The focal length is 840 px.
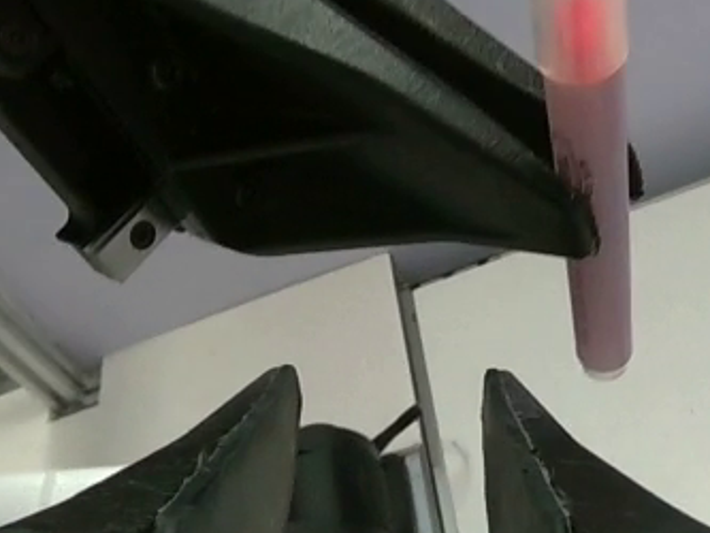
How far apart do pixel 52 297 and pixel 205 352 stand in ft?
0.44

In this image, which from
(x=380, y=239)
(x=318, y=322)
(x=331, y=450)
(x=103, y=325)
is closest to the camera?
(x=380, y=239)

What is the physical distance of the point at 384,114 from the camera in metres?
0.13

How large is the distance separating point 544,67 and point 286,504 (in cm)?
7.8

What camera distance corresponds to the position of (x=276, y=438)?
0.408 feet

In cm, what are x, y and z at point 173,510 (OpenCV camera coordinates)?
(-1.8, 2.4, 8.4)

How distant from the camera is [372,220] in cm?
15.7

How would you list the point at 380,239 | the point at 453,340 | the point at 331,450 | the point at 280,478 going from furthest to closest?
the point at 453,340 > the point at 331,450 > the point at 380,239 > the point at 280,478

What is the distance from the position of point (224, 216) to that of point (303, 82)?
0.130 ft

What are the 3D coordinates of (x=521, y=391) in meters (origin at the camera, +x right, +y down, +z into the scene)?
(0.026, 0.019, 0.128)

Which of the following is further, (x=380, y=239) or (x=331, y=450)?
(x=331, y=450)

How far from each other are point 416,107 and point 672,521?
7.4cm

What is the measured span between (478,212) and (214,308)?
1.994ft

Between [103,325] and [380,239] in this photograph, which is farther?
[103,325]

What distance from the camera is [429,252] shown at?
26.89 inches

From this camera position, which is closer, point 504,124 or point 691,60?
point 504,124

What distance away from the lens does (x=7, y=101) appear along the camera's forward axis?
0.487ft

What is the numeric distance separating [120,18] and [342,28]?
3.9 centimetres

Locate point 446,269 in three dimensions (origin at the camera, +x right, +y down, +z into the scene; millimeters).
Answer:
(76, 3, 684)

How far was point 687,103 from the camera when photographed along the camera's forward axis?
61.4 centimetres

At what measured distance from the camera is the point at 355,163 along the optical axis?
0.490 ft

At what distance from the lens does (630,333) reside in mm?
153

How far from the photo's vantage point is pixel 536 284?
620 mm
